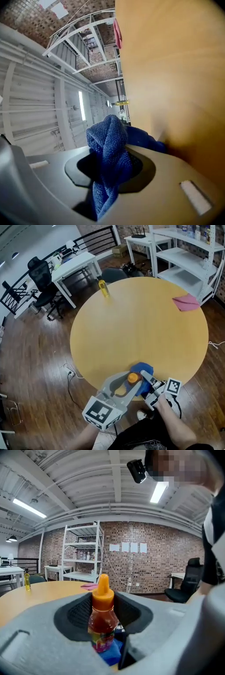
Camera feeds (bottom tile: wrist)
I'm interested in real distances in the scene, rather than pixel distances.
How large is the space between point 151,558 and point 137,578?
726 mm

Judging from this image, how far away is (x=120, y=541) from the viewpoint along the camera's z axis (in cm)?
198.2

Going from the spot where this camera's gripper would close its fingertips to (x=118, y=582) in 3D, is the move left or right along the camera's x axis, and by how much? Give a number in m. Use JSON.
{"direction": "right", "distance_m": 0.197}

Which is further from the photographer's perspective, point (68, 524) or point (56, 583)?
point (68, 524)

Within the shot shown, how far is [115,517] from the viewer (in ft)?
6.49

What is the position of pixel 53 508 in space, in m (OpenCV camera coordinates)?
(-2.122, -2.052, 1.470)

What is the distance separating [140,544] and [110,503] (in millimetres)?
1459

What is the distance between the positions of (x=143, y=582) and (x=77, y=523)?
119.66 inches

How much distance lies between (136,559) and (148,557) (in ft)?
1.23

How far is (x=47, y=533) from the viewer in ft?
6.95

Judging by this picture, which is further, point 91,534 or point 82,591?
point 91,534

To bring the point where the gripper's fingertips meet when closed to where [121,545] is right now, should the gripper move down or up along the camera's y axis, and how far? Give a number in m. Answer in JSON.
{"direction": "up", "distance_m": 0.561}

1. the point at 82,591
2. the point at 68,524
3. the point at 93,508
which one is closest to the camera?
the point at 82,591

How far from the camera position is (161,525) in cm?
190.9

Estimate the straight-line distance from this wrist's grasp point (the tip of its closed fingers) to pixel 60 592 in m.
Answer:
0.61

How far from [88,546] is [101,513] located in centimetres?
127.3

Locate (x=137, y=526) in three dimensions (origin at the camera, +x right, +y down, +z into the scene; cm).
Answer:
(83.4, -113.6, 195.0)

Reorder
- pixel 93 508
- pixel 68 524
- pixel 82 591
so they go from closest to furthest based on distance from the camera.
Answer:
pixel 82 591, pixel 93 508, pixel 68 524

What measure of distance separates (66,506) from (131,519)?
2.10 m

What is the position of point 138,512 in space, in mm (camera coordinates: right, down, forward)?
(821, -1470, 1671)

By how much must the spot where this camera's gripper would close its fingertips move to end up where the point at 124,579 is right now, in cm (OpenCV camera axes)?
(38.0, 47.6, 188.8)

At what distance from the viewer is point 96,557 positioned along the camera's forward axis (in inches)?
55.38

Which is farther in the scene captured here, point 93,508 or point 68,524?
point 68,524

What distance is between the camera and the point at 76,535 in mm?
2067

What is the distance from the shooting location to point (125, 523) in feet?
6.45

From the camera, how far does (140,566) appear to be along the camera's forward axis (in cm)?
196.9

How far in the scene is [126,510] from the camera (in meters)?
1.62
